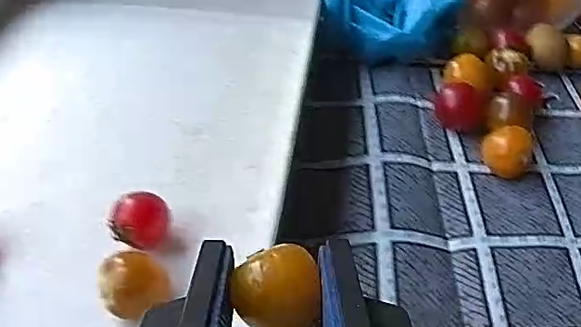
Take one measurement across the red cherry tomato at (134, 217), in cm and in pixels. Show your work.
Real span ≈ 2.0 cm
Opposite edges: (111, 209), (169, 229)
Span in pixels = sqrt((169 - 111)^2 + (229 - 209)^2) = 61 px
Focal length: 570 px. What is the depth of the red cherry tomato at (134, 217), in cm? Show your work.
Depth = focal length * real span / span in pixels = 570 * 2.0 / 61 = 18.7 cm
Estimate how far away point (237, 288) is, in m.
0.11
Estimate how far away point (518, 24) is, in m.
0.31
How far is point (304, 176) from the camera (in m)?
0.22
